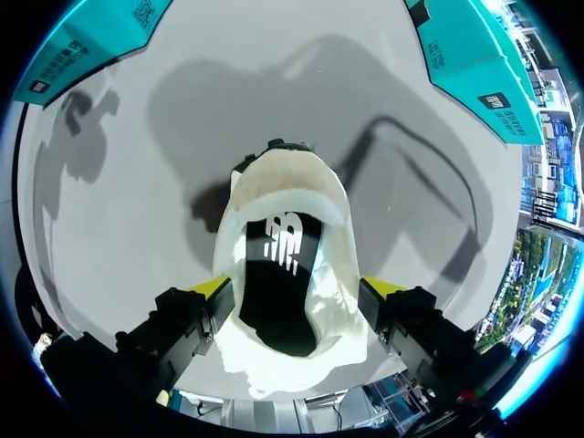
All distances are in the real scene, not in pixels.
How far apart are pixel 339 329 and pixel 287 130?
179 millimetres

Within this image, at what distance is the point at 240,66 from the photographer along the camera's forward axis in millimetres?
154

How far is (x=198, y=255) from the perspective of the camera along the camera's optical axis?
182mm

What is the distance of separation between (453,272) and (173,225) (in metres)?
0.45

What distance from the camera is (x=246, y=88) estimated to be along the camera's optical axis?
0.528ft

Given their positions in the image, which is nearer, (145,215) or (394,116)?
(145,215)

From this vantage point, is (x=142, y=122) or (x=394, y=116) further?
(x=394, y=116)

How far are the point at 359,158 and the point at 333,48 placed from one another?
0.14 metres

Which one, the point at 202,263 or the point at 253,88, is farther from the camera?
the point at 202,263

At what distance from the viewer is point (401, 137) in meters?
0.20

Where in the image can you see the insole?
(274, 284)

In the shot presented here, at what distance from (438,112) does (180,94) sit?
1.092ft

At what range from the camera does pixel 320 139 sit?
18.2cm

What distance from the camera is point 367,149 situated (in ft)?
0.63

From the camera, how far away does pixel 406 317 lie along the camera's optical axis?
6.0 cm

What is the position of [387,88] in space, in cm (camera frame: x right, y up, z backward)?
(11.0, 14.7, -18.2)

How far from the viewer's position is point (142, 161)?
0.506ft

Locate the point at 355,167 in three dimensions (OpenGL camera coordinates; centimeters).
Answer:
(6.2, 4.5, -19.3)
